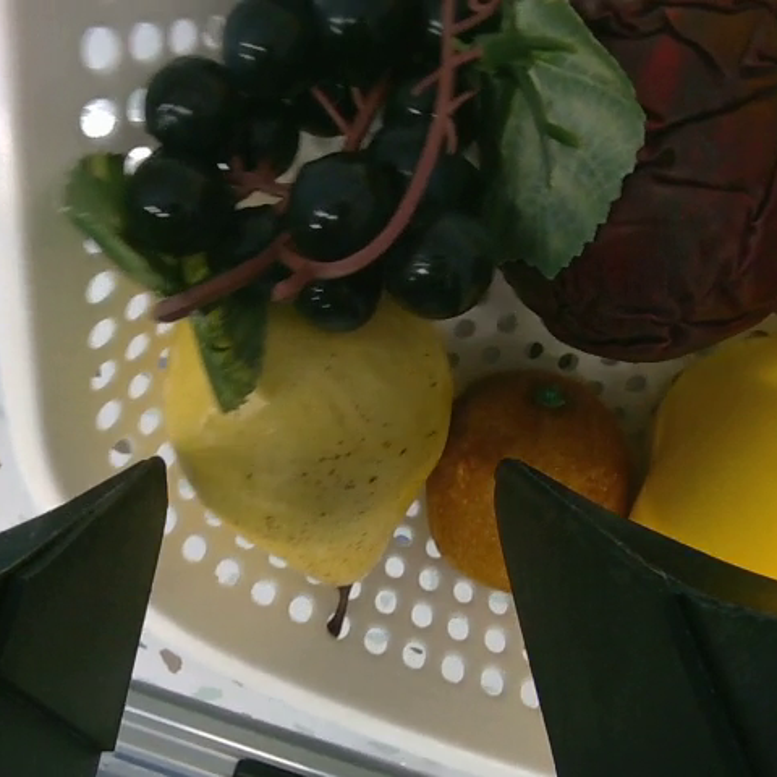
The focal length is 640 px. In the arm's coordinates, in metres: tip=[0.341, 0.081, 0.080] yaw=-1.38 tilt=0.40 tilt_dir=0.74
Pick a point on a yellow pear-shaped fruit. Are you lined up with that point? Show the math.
Yellow pear-shaped fruit: pixel (316, 468)
Spot straight below the gripper: (329, 475)
Error right in the image ≈ -0.001 m
Error up in the image ≈ 0.008 m
Image right, in the arm's axes = (cos(yaw), sin(yaw)) = (cos(-1.38), sin(-1.38)) = (0.190, -0.982)
Image up, in the arm's axes = (-sin(yaw), cos(yaw)) = (0.982, 0.190)
Move = error right × image right + error up × image up = -0.001 × (0.190, -0.982) + 0.008 × (0.982, 0.190) = (0.008, 0.003) m
New position = tip + move = (0.341, 0.081) + (0.008, 0.003) = (0.349, 0.084) m
Distance to move = √(0.008² + 0.003²) = 0.009 m
Lined up (within 0.02 m)? 0.009 < 0.02, so yes
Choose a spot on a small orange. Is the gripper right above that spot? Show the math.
Small orange: pixel (543, 420)
Spot straight below the gripper: (329, 475)
Error right in the image ≈ 0.049 m
Error up in the image ≈ 0.003 m
Image right, in the arm's axes = (cos(yaw), sin(yaw)) = (cos(-1.38), sin(-1.38)) = (0.190, -0.982)
Image up, in the arm's axes = (-sin(yaw), cos(yaw)) = (0.982, 0.190)
Move = error right × image right + error up × image up = 0.049 × (0.190, -0.982) + 0.003 × (0.982, 0.190) = (0.012, -0.048) m
New position = tip + move = (0.341, 0.081) + (0.012, -0.048) = (0.353, 0.033) m
Distance to move = √(0.012² + (-0.048)²) = 0.049 m
Lined up (within 0.02 m)? 0.049 ≥ 0.02, so no
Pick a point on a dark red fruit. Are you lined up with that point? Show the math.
Dark red fruit: pixel (701, 250)
Spot straight below the gripper: (329, 475)
Error right in the image ≈ 0.066 m
Error up in the image ≈ 0.058 m
Image right, in the arm's axes = (cos(yaw), sin(yaw)) = (cos(-1.38), sin(-1.38)) = (0.190, -0.982)
Image up, in the arm's axes = (-sin(yaw), cos(yaw)) = (0.982, 0.190)
Move = error right × image right + error up × image up = 0.066 × (0.190, -0.982) + 0.058 × (0.982, 0.190) = (0.069, -0.054) m
New position = tip + move = (0.341, 0.081) + (0.069, -0.054) = (0.410, 0.027) m
Distance to move = √(0.069² + (-0.054)²) = 0.088 m
Lined up (within 0.02 m)? 0.088 ≥ 0.02, so no
